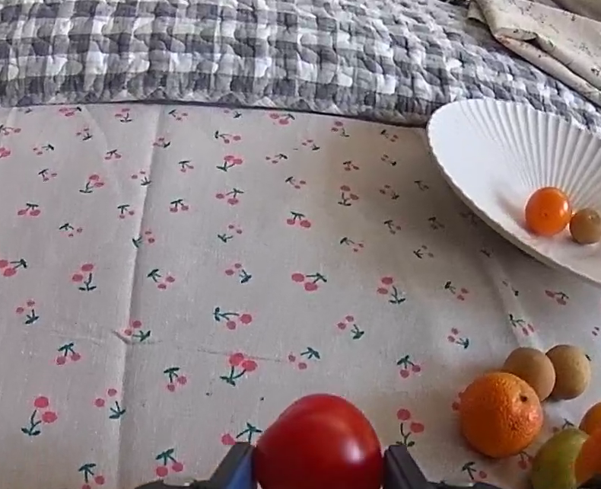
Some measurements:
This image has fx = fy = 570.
The green fruit at pixel (557, 463) and the red tomato at pixel (319, 459): distance?
1. 131 mm
2. 257 mm
3. 67 mm
Answer:
1
From where this photo was taken, how far away is the green fruit at pixel (557, 463)?
1. 134 mm
2. 205 mm
Answer:
2
Need to know if the cherry-print cloth at pixel (100, 307) is further from the camera than the red tomato at pixel (319, 459).
1. No
2. Yes
Answer:
2
Determine whether pixel (93, 356) is positioned at a distance of less than 400 mm from the camera.
1. Yes
2. No
Answer:
1
